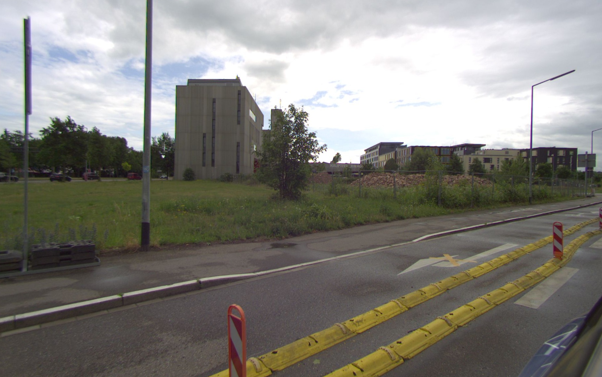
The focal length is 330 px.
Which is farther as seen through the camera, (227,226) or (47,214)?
(47,214)

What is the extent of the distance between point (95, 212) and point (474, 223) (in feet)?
45.2

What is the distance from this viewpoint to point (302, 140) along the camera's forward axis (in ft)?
62.9

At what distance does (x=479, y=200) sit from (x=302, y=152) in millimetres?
10364

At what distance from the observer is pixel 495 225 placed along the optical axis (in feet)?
40.1

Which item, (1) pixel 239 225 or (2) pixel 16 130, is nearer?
(1) pixel 239 225

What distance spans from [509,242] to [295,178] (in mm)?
10812

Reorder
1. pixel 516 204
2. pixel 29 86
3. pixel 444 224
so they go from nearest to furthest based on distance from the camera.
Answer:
pixel 29 86, pixel 444 224, pixel 516 204

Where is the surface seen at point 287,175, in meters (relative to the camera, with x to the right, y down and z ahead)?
(-0.77, -0.68, 17.80)

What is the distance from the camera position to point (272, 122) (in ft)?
61.2

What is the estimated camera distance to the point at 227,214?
39.2 feet

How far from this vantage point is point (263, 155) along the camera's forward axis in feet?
59.2

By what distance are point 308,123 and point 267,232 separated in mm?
10977

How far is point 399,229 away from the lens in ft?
32.8

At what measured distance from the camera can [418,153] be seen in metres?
73.4

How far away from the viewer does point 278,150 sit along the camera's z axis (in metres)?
16.6

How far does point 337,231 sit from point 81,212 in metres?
9.54

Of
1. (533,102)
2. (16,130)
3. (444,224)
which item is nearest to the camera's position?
(444,224)

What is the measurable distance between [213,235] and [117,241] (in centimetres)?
205

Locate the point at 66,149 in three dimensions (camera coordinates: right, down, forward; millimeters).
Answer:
(-38423, -6117, 52348)

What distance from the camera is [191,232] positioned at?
776cm

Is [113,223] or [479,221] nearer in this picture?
[113,223]

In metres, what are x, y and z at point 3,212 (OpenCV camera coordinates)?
(-11.60, 0.88, 12.44)
